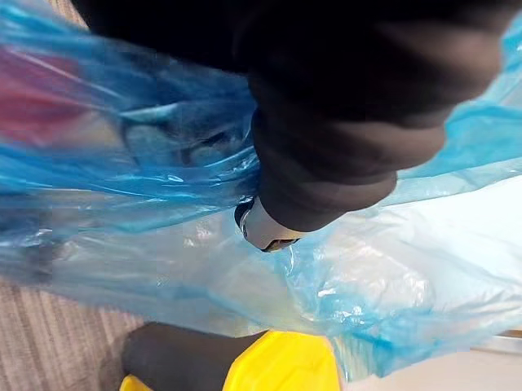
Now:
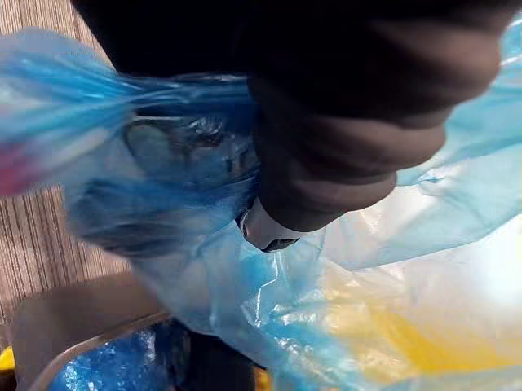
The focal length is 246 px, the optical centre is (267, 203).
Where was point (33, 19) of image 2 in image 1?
hidden
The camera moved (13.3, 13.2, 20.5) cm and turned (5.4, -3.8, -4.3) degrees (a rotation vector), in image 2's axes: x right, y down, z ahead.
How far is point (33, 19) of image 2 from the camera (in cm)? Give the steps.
In image 1: hidden, so can't triangulate
Depth by eye ≈ 43.0 cm
